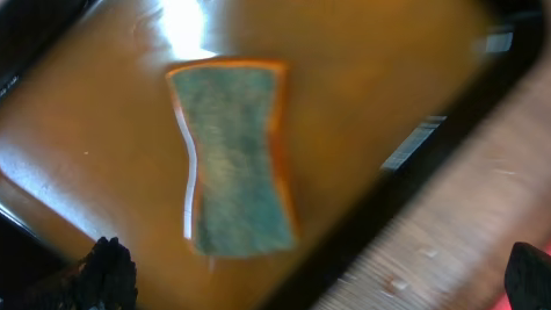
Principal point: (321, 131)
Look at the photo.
Query: Where does the sponge lie, in cm, relative to the point between the gripper's closed fingertips? Use camera axes x right, y down, z forward.
Result: -4.9, -1.8, 12.0
